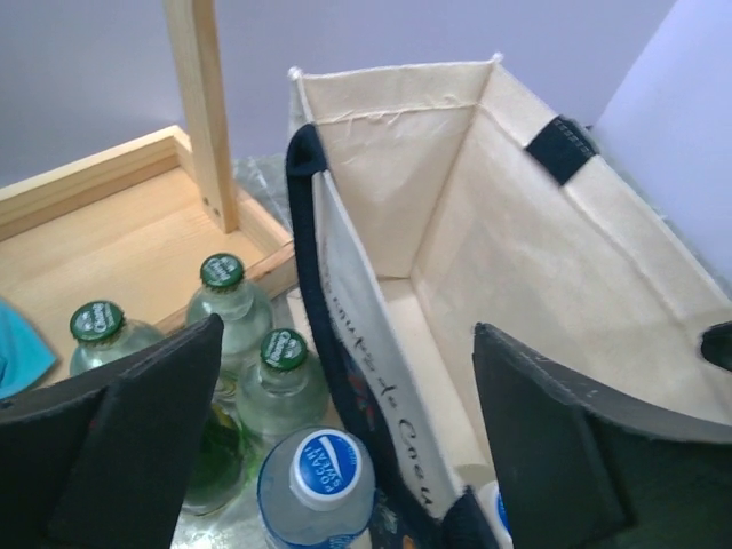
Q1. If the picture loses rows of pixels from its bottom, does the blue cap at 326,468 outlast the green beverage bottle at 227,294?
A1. No

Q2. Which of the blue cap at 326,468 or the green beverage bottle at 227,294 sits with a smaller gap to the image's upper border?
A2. The green beverage bottle

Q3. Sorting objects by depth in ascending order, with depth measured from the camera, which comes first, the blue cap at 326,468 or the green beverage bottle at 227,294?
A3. The blue cap

